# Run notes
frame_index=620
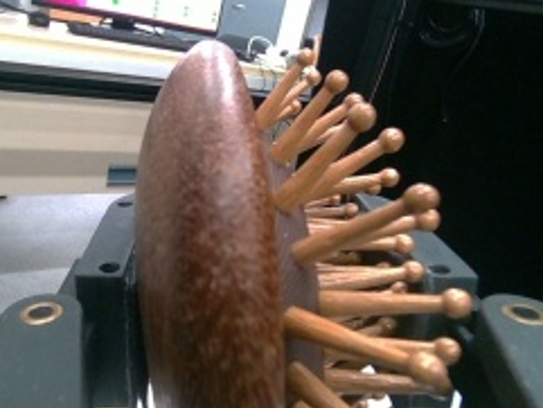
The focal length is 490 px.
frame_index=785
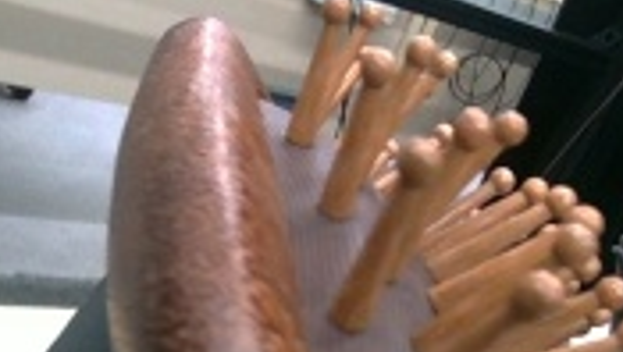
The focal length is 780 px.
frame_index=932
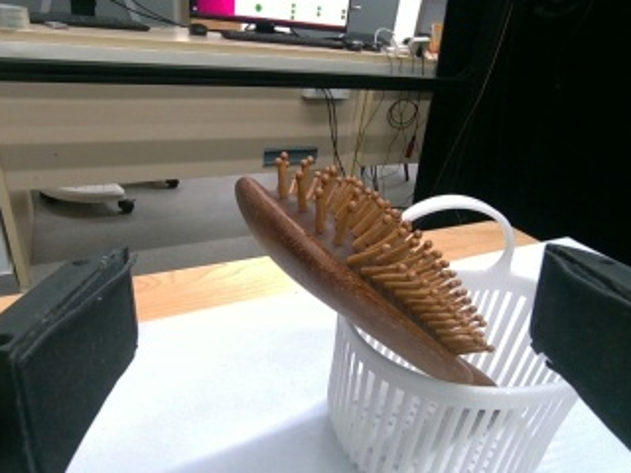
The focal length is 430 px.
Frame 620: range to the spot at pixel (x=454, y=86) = 4.5 ft
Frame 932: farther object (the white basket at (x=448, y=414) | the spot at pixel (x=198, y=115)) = The spot at pixel (x=198, y=115)
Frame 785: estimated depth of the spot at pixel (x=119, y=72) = 4.4 ft
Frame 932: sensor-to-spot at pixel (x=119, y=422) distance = 0.8 ft
